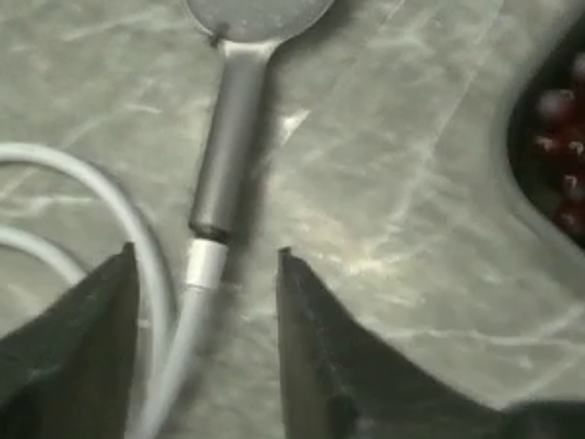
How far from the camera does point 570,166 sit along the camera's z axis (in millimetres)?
413

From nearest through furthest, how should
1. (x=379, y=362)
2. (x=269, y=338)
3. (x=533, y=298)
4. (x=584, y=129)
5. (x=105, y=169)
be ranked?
(x=379, y=362) < (x=584, y=129) < (x=533, y=298) < (x=269, y=338) < (x=105, y=169)

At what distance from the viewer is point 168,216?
19.97 inches

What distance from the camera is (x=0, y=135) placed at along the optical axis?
556 millimetres

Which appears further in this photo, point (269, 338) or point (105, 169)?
point (105, 169)

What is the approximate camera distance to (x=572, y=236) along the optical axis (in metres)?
0.415

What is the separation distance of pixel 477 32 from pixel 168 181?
22.3cm

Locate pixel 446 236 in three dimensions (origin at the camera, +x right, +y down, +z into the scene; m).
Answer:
(0.090, 0.009, 0.462)

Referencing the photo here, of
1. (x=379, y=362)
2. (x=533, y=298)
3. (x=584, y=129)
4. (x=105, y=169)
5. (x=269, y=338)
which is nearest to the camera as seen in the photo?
(x=379, y=362)

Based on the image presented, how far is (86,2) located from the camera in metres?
0.569

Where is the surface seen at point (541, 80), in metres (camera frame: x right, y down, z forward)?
(0.133, -0.075, 0.418)

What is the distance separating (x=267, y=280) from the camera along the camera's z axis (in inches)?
18.91

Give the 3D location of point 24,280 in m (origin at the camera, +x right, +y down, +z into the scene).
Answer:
(-0.187, 0.043, 0.521)

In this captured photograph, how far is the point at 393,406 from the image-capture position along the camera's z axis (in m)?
0.079

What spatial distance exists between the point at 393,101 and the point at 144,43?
0.188m

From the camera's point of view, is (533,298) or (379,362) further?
(533,298)

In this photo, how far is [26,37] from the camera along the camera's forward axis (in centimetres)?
57.5

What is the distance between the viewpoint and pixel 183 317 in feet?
1.509

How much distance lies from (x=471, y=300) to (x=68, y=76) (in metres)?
0.326

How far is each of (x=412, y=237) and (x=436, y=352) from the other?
0.224 feet

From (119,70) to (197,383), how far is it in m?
0.231

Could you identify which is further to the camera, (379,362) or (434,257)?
(434,257)

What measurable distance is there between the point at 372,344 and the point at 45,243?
0.449 meters
